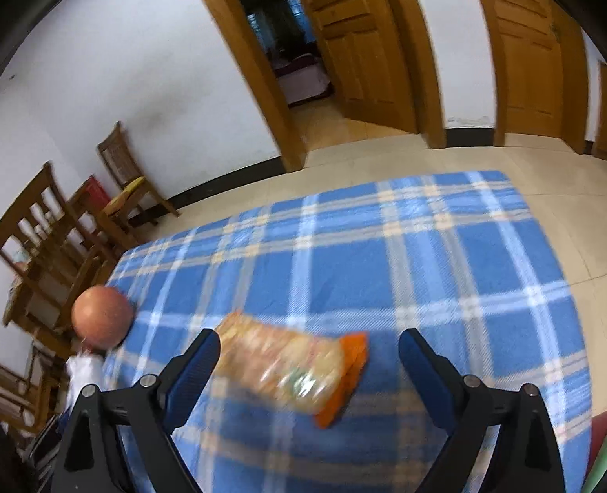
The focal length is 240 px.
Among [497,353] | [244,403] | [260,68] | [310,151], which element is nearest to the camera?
[497,353]

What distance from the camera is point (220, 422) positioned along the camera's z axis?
111 mm

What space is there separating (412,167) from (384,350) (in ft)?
4.060

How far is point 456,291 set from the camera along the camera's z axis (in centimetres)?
11.5

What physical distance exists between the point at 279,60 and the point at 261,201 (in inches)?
111.50

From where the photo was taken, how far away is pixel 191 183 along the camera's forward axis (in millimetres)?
1608

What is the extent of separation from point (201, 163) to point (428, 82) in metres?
1.465

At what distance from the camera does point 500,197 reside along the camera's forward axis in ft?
0.463

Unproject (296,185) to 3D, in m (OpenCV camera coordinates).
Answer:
(-0.041, -0.356, 1.370)

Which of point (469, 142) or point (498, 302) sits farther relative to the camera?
point (469, 142)

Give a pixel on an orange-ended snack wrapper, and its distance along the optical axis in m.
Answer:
(287, 364), 0.105 m

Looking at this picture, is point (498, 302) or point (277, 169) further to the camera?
point (277, 169)

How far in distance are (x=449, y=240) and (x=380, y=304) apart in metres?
0.064

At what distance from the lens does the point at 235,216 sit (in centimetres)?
25.0

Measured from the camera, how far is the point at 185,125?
124.7 cm

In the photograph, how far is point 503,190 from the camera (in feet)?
0.471

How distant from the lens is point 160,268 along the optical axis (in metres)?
0.249

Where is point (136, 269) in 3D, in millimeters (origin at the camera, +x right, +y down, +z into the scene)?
(-235, 28, 279)
